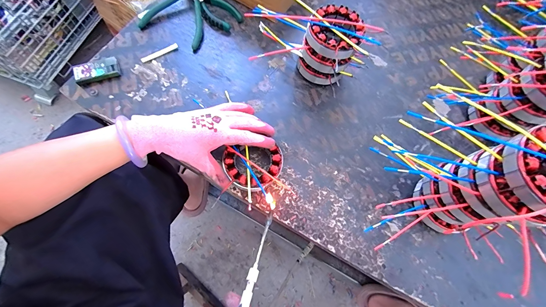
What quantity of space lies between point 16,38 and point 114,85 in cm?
72.4

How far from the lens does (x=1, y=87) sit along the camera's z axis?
1.038 metres

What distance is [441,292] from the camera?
35.9 centimetres

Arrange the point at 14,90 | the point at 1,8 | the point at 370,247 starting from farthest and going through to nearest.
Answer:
1. the point at 14,90
2. the point at 1,8
3. the point at 370,247

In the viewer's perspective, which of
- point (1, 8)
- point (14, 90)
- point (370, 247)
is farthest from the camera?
point (14, 90)

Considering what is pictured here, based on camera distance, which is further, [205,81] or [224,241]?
[224,241]

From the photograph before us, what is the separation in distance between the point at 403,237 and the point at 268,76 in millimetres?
342

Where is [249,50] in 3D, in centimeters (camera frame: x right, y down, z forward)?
(-4.5, -19.4, 48.2)

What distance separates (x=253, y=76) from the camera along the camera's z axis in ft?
1.509

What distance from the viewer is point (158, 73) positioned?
1.464 ft

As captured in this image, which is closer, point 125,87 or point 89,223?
point 89,223

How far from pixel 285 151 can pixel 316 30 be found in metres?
0.187

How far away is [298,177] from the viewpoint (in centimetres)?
40.4

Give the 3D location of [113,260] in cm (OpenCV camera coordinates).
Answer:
(-23.0, 15.4, 37.1)

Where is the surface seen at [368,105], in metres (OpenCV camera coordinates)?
(0.170, -0.085, 0.460)

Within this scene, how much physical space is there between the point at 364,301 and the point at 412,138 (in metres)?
0.482

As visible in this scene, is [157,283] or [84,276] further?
[157,283]

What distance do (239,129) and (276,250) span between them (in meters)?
0.655

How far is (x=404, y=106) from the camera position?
466 mm

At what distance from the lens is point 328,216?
386 millimetres

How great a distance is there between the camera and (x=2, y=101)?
1.010 metres

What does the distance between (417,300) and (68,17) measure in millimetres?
1312

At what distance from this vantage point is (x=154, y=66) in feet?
1.477
